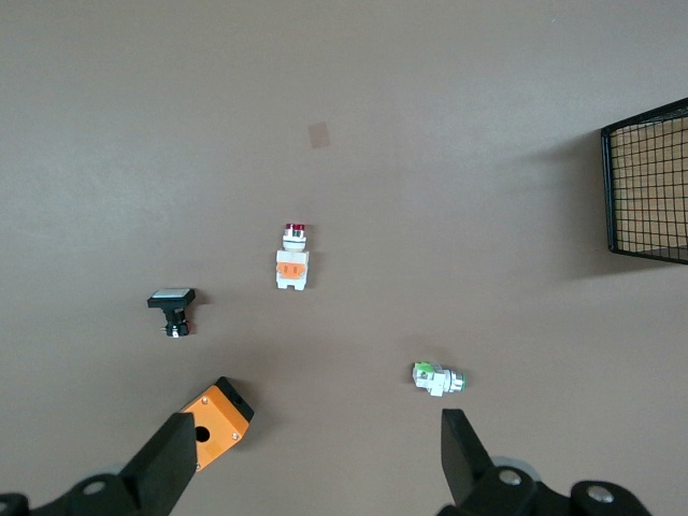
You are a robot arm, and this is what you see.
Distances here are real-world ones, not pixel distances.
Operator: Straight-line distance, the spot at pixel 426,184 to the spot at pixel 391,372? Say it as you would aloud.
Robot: Twenty-five centimetres.
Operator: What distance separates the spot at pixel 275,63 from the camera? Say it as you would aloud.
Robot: Fifty-one centimetres.
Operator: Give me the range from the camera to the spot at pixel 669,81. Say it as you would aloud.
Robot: Fifty centimetres.
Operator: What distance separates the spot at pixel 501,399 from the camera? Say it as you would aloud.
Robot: Fifty-six centimetres.
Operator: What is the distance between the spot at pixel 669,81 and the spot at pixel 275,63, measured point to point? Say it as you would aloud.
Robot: Forty-eight centimetres.
